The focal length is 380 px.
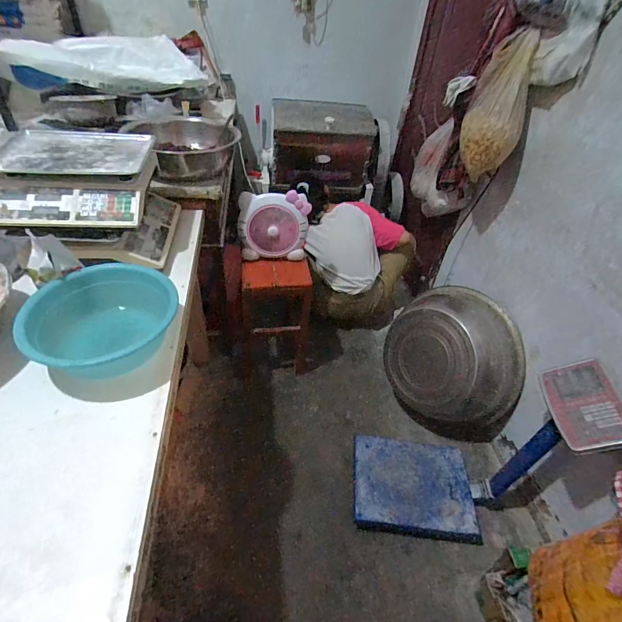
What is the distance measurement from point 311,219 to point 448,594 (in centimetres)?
149.7

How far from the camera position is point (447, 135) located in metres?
1.503

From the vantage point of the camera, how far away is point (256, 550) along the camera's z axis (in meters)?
1.199

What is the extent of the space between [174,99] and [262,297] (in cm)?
88.6

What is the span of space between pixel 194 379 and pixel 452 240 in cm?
129.5

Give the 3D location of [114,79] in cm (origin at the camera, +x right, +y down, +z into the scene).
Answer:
(-71.3, -84.0, 136.4)

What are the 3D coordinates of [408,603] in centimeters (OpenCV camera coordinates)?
(29.4, 87.9, 113.3)

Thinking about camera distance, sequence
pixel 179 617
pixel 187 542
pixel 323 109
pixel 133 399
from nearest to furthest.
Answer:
pixel 133 399, pixel 179 617, pixel 187 542, pixel 323 109

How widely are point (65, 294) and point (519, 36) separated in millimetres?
1408

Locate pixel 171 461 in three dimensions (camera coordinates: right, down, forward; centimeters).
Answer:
(-49.3, 53.1, 133.4)

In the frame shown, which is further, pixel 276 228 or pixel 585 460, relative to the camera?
pixel 276 228

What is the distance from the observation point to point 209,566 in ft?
3.773

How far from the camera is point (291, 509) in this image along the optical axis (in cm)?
128.7

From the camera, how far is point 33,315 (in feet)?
2.248

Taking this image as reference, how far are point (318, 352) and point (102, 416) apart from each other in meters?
1.184

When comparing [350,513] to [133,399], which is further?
[350,513]

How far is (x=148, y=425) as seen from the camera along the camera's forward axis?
653mm

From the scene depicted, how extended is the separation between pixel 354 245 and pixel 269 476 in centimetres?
104.4

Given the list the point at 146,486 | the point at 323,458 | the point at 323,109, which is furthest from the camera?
the point at 323,109

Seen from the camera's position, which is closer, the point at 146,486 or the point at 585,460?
the point at 146,486

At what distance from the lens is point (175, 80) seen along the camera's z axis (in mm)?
1481

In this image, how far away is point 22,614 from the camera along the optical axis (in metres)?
0.462

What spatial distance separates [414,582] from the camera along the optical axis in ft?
3.845
